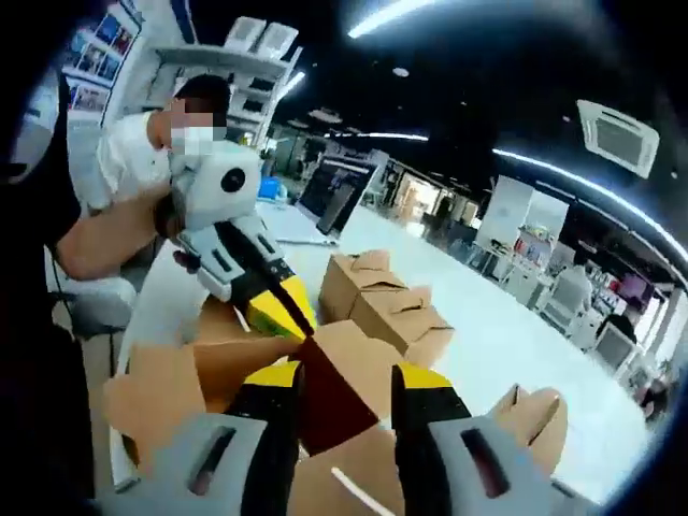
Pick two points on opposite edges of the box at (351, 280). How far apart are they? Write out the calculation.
True size: about 12.5 cm
Edges: (319, 297), (389, 262)
Size in the image = sqrt((389 - 319)^2 + (297 - 262)^2) = 78 px
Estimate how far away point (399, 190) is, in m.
5.045
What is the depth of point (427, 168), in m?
4.742
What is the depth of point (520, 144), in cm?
242.3
